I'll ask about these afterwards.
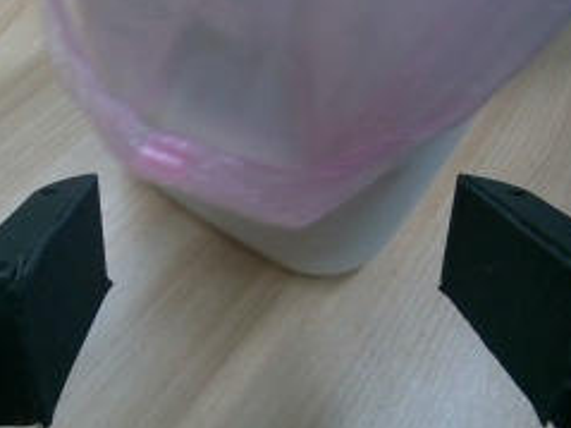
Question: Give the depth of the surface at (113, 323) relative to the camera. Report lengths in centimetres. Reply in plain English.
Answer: The picture puts the surface at (113, 323) at a depth of 14.7 cm.

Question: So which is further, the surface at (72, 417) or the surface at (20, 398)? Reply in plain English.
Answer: Between the surface at (72, 417) and the surface at (20, 398), the object deeper in the scene is the surface at (72, 417).

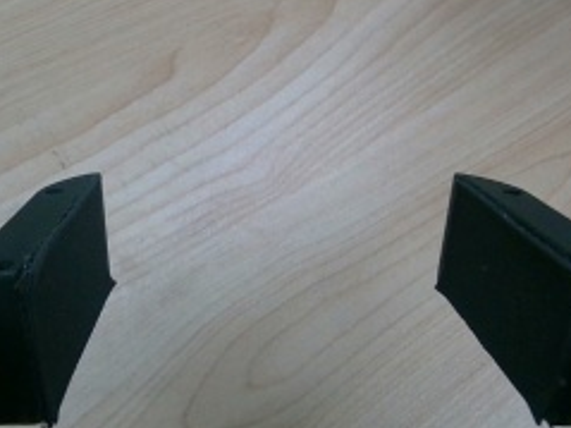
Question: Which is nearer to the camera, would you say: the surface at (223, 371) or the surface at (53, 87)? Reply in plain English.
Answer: Of the surface at (223, 371) and the surface at (53, 87), nearest the camera position is the surface at (223, 371).

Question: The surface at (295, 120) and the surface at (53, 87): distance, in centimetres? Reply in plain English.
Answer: Straight-line distance, the surface at (295, 120) to the surface at (53, 87): 9.8 cm.

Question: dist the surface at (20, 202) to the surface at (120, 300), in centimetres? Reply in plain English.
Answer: The 3D distance between the surface at (20, 202) and the surface at (120, 300) comes to 5.2 cm.

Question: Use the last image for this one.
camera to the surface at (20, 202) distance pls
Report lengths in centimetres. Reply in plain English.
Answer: The surface at (20, 202) appears at a camera distance of 17.0 cm.

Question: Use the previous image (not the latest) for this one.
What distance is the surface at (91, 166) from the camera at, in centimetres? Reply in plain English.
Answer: The distance from the camera to the surface at (91, 166) is 17.8 cm.

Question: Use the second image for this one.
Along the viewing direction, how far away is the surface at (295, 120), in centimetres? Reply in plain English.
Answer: In camera coordinates, the surface at (295, 120) has a depth of 20.0 cm.

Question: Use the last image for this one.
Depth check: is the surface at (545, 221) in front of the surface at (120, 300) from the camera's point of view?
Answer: yes

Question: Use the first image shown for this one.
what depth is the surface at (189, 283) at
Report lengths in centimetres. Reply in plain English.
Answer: The picture puts the surface at (189, 283) at a depth of 15.7 cm.

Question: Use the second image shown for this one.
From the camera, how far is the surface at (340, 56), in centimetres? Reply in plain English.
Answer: The surface at (340, 56) is at a depth of 22.1 cm.

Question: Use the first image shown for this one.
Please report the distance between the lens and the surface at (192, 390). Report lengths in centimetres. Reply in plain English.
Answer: From the look of it, the surface at (192, 390) is 14.0 cm from the camera.

